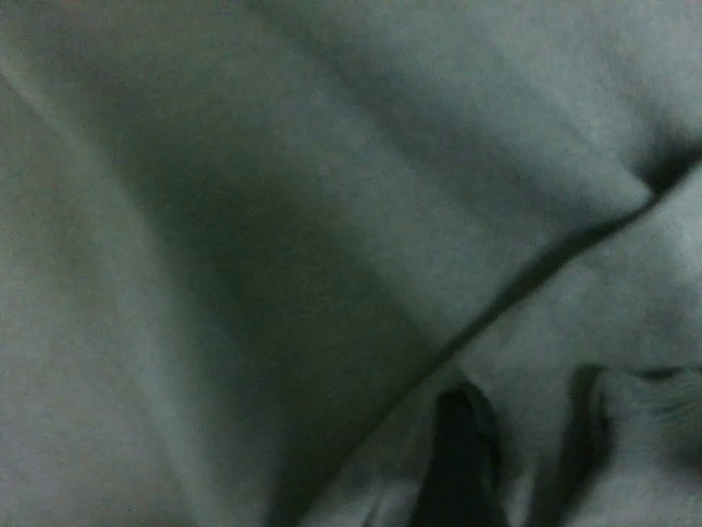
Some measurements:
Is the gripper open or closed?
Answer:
It cannot be determined from this photo, as no gripper is clearly discernible.
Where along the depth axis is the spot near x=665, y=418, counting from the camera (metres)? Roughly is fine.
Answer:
0.11 m
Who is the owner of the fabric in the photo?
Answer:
The photo cannot tell.
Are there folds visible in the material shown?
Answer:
Yes, there are.
